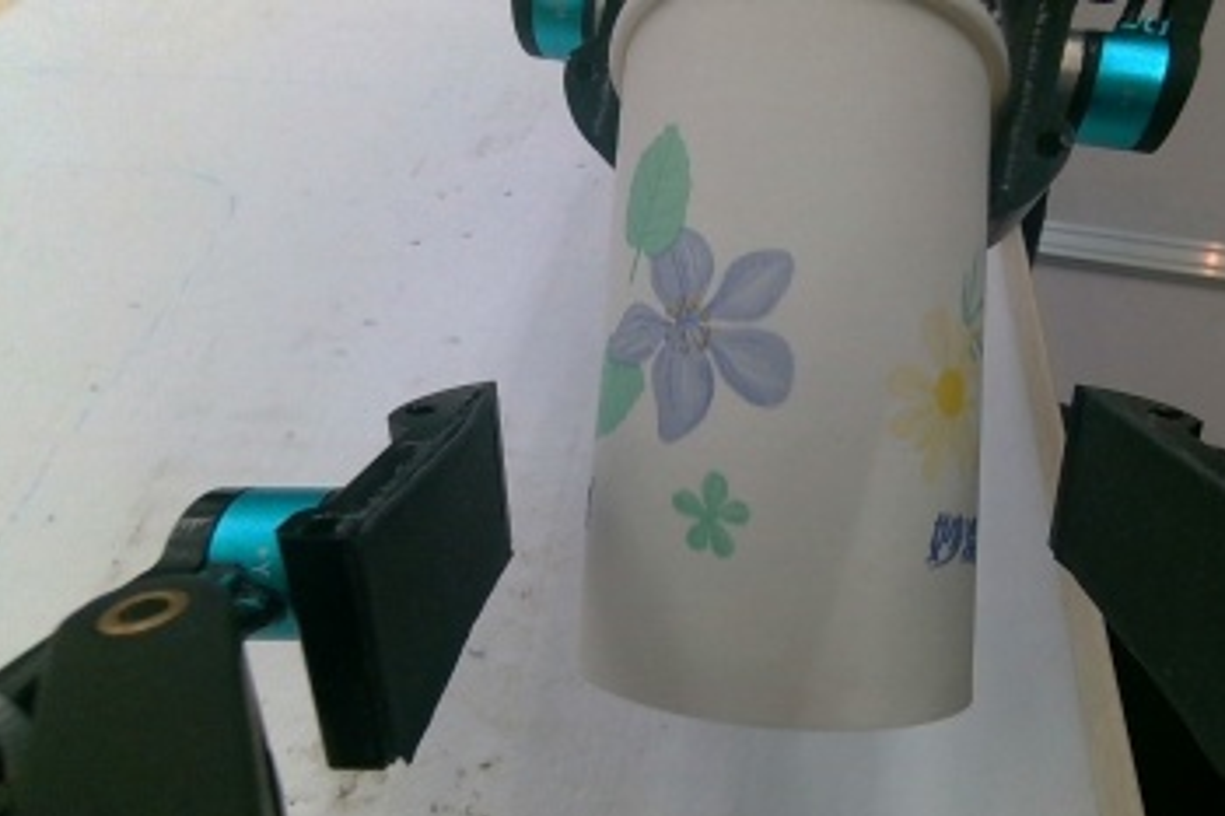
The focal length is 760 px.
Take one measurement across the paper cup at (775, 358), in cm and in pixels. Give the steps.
Real size ~ 4.6 cm
Edge pixels: (608, 349), (978, 369)
Size in pixels = sqrt((978 - 608)**2 + (369 - 349)**2) = 371 px
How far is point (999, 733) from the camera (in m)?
0.18
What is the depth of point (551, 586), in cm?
20.8
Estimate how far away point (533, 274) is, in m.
0.28
